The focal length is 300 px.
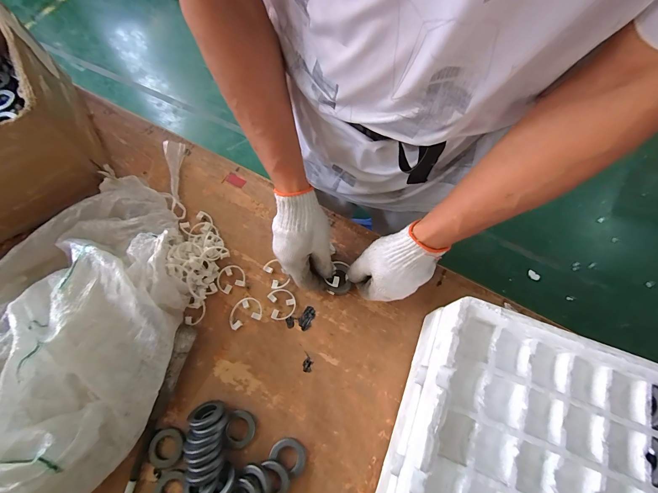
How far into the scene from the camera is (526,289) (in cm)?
121.9

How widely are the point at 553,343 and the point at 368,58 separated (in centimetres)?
35.5

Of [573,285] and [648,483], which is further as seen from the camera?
[573,285]

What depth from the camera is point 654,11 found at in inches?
7.05

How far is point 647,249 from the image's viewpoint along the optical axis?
1.357 meters

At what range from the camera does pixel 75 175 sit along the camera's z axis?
1.555ft

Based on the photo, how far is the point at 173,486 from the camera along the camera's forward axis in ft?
1.253

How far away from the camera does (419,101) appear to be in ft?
0.912

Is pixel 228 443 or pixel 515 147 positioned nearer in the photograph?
pixel 515 147

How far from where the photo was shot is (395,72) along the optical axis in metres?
0.258

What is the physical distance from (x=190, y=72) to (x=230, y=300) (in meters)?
1.705

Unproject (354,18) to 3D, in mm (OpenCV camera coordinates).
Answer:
(20, -180, 238)

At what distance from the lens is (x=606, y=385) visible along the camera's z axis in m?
0.328

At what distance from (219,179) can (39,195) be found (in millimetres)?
259

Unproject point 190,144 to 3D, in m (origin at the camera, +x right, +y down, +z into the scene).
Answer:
(-0.263, -0.194, 0.576)

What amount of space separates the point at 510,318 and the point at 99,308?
18.82 inches

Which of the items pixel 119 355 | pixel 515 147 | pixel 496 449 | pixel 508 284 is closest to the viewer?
pixel 515 147

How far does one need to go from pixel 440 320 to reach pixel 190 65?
1945mm

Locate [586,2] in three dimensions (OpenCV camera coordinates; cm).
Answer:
(14.4, -13.7, 16.9)

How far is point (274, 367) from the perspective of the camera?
42.9 centimetres

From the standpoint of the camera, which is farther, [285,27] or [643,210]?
[643,210]

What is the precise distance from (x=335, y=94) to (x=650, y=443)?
1.562 feet

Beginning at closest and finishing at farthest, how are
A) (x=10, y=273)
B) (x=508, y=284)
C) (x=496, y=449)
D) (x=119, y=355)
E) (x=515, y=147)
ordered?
(x=515, y=147), (x=496, y=449), (x=119, y=355), (x=10, y=273), (x=508, y=284)
